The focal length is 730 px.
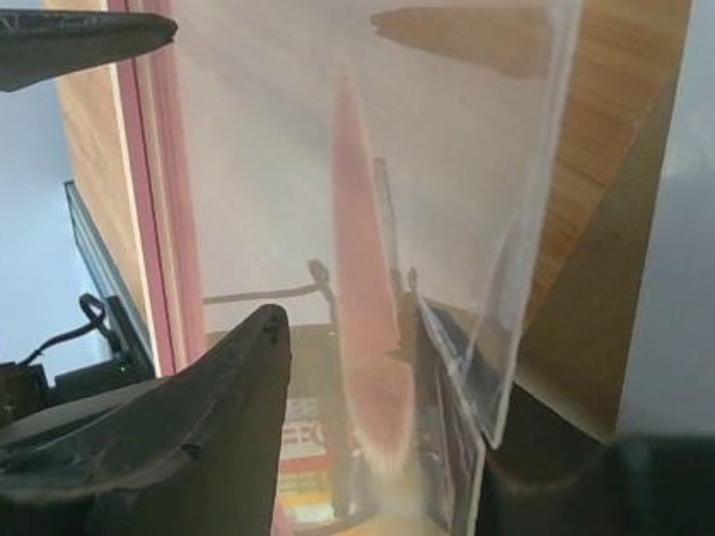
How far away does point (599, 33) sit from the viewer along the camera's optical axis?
10.7 centimetres

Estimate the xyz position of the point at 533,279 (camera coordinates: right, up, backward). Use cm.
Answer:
(3.2, -0.2, -13.5)

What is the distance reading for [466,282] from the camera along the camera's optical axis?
6.16 inches

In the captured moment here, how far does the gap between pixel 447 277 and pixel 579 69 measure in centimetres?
6.2

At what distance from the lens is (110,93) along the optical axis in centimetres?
46.2

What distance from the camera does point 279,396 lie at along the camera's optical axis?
137 millimetres

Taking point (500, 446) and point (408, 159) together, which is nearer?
point (500, 446)

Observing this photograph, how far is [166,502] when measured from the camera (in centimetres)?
6.9

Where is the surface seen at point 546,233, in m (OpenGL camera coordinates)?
(0.034, 0.006, -0.129)

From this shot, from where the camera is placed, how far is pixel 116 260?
604 millimetres

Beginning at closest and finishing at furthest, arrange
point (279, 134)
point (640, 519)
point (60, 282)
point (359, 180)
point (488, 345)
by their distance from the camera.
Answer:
point (640, 519) < point (488, 345) < point (359, 180) < point (279, 134) < point (60, 282)

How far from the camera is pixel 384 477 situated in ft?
0.736

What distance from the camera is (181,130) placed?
329 millimetres

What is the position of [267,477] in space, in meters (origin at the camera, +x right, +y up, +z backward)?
(-0.015, -0.035, -0.124)

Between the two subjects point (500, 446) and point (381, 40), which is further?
point (381, 40)

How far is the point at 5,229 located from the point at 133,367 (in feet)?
0.992

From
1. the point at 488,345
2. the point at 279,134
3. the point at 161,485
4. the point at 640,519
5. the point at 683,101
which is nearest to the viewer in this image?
the point at 640,519

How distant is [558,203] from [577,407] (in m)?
0.036

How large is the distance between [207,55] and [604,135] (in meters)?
0.196

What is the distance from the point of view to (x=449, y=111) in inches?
5.75

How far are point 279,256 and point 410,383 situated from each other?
8.1 cm

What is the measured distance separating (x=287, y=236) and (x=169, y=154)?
0.135 m

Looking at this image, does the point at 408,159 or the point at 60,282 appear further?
the point at 60,282
